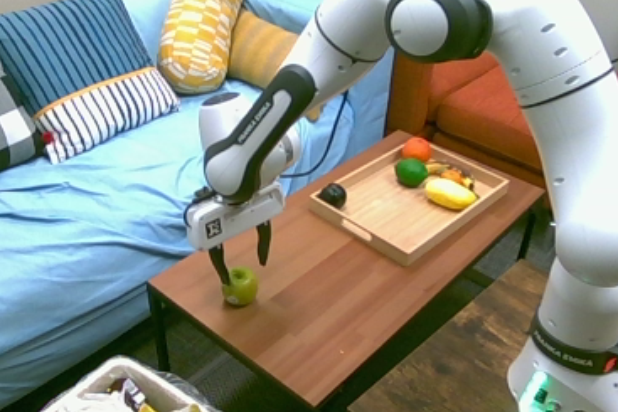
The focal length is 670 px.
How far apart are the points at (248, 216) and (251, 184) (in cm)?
21.3
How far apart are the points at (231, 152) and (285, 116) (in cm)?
10.9
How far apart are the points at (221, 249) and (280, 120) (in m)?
0.349
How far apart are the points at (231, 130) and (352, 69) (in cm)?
26.8
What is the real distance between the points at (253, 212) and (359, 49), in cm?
42.6
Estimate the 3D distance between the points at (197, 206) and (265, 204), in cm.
13.9
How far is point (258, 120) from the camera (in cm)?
95.4
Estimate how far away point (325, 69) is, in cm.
90.8
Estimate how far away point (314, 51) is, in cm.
90.7
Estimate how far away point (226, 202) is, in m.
1.172
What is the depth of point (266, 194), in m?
1.231
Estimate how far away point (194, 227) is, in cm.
115.0
